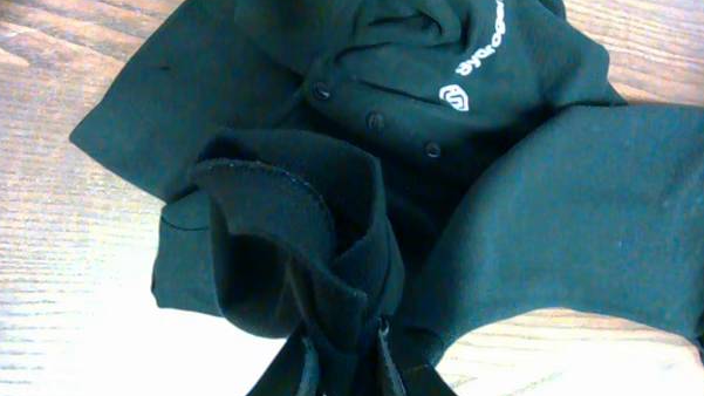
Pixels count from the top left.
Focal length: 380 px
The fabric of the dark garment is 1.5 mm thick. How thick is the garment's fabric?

1.5 mm

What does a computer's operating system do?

It manages the computer's hardware and lets other programs run.

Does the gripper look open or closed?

Mostly closed, on some fabric

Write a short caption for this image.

Gripper bunching up dark fabric on wood

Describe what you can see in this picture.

A dark garment with buttons and white printing lies crumpled on a wooden surface. Part of it is bunched up near the bottom edge, where the dark tips of a gripper can be seen. The wood is brightly lit toward the lower part of the picture.

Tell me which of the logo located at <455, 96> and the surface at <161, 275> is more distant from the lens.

The logo located at <455, 96>

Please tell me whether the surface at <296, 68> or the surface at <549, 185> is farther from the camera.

The surface at <549, 185>

